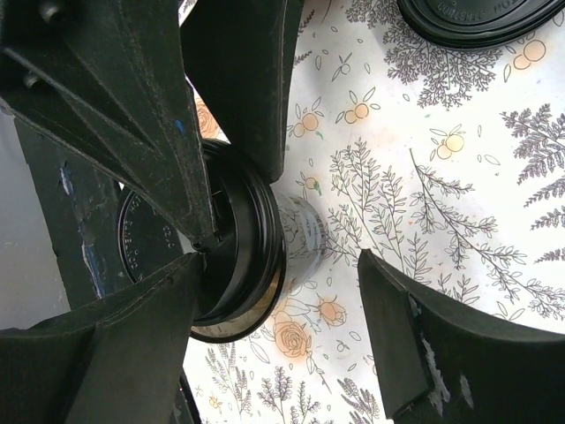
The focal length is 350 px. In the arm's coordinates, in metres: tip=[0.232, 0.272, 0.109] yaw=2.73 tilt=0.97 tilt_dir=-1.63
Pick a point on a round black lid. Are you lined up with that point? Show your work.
Round black lid: at (454, 24)
Spot straight below the gripper: (279, 260)
Gap right in the image ~ 0.068 m
Gap up in the image ~ 0.121 m
Image right, in the arm's axes = (cos(yaw), sin(yaw)) = (cos(2.73), sin(2.73)) = (-0.916, 0.400)
Image up, in the arm's axes = (-sin(yaw), cos(yaw)) = (-0.400, -0.916)
Move = gap right * image right + gap up * image up = 0.068 * (-0.916, 0.400) + 0.121 * (-0.400, -0.916) = (-0.111, -0.084) m
Target = tip + move = (0.232, 0.272) + (-0.111, -0.084) = (0.121, 0.188) m
Length of the move = sqrt((-0.111)**2 + (-0.084)**2) = 0.139 m
Lined up (within 0.02 m)? 0.139 >= 0.02, so no
